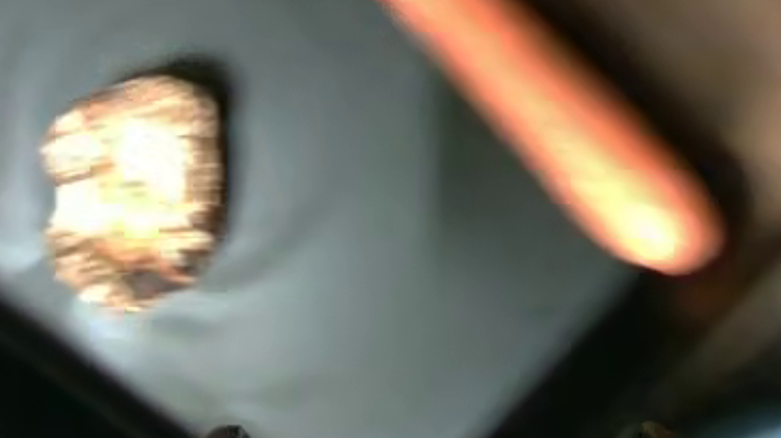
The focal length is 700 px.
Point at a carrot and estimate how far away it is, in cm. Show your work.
Position in the image: (612, 172)
Edges: (483, 113), (559, 40)
Span in the image = √((559 - 483)² + (113 - 40)²) = 105 px
Real span ≈ 2.8 cm
Distance = focal length · real span / span in the image = 700 · 2.8 / 105 = 18.7 cm
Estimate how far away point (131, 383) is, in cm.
20.8
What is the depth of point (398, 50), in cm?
20.2
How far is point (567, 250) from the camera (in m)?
0.22
